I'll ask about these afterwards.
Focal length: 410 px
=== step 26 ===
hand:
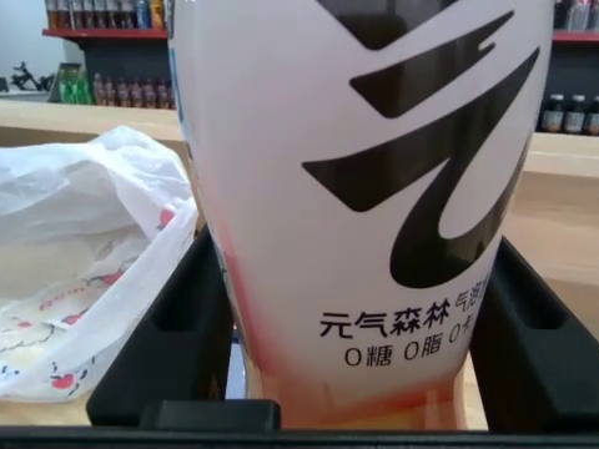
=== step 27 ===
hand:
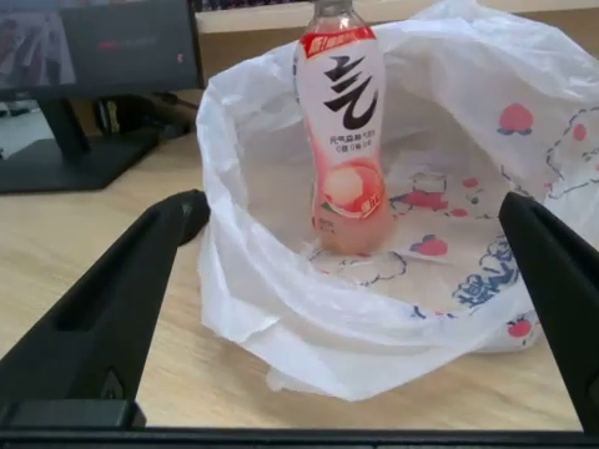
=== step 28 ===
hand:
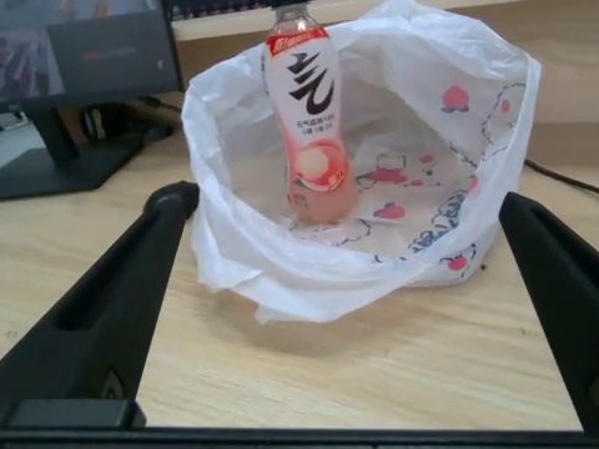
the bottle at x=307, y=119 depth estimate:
0.339 m
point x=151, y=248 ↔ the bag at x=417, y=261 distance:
0.214 m
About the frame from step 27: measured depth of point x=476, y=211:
0.368 m
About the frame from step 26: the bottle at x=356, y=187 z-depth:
0.058 m
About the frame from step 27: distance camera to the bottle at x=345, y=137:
0.286 m
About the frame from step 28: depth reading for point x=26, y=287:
0.404 m
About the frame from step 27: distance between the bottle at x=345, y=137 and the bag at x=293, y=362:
0.156 m
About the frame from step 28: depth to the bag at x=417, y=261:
0.276 m
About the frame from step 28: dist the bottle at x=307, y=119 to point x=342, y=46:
0.101 m
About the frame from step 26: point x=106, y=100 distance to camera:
2.000 m
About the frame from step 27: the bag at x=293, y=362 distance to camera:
0.217 m
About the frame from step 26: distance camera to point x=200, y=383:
0.073 m
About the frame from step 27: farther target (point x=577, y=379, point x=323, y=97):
Point x=323, y=97
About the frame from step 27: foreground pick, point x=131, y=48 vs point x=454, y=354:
Point x=454, y=354
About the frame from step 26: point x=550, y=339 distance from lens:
0.074 m
